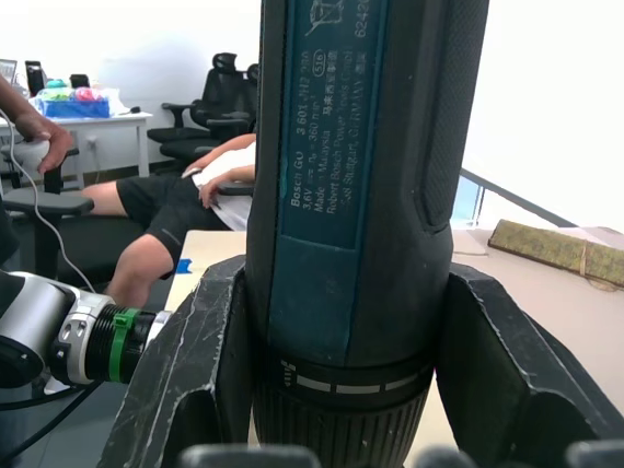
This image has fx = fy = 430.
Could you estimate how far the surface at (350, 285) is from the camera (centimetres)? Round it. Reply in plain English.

From the viewpoint of this photo, the surface at (350, 285) is 7 centimetres away.

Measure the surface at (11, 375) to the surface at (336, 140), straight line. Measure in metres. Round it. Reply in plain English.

Between the surface at (11, 375) and the surface at (336, 140), the distance is 0.33 metres.

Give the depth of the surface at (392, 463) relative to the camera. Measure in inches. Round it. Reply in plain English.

The depth of the surface at (392, 463) is 3 inches.

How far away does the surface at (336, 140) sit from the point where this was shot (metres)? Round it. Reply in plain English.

The surface at (336, 140) sits 0.06 metres from the camera.

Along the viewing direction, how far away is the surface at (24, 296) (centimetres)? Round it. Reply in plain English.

The surface at (24, 296) is at a depth of 30 centimetres.

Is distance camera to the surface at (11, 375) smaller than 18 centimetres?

no

